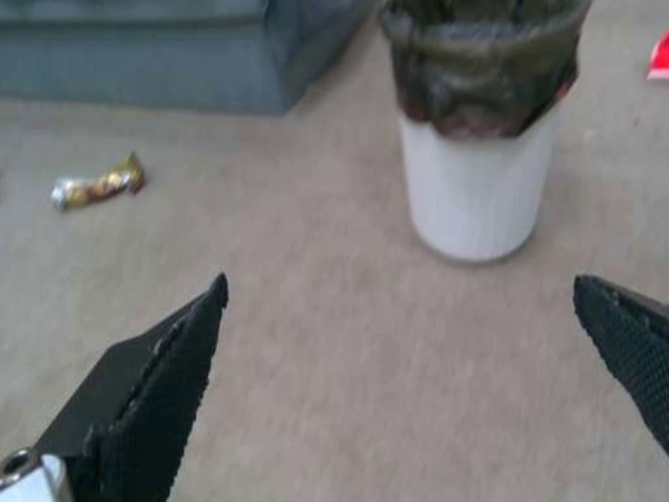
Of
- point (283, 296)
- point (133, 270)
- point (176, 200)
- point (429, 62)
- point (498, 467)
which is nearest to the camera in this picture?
point (498, 467)

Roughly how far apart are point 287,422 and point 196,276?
296 millimetres

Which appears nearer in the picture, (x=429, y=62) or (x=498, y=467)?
(x=498, y=467)

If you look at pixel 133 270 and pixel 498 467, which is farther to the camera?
pixel 133 270

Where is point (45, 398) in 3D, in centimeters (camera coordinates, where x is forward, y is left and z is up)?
(59.6, 39.6, -15.3)

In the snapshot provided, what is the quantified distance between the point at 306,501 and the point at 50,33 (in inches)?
50.73

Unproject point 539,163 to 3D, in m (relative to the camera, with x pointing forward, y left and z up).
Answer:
(0.547, -0.271, 0.086)

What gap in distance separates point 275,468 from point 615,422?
0.365 meters

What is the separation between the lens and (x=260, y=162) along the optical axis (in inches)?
35.14

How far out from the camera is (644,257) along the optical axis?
1.825ft

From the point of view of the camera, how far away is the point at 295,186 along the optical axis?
81.0 centimetres

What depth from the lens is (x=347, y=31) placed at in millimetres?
1235

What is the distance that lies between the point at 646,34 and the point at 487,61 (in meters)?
0.837

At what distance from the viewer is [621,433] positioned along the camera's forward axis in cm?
41.2

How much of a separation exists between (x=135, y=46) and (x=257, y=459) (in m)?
0.975

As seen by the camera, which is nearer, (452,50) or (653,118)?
(452,50)

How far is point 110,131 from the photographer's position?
1.131 meters

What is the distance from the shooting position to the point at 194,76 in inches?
43.75

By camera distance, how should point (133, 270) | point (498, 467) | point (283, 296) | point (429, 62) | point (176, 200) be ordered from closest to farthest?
point (498, 467) < point (429, 62) < point (283, 296) < point (133, 270) < point (176, 200)

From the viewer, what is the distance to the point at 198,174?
2.969ft

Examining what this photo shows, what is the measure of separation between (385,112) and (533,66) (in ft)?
1.673

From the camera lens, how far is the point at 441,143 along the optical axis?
545mm

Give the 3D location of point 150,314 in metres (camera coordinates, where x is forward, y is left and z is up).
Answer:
(0.671, 0.284, -0.074)
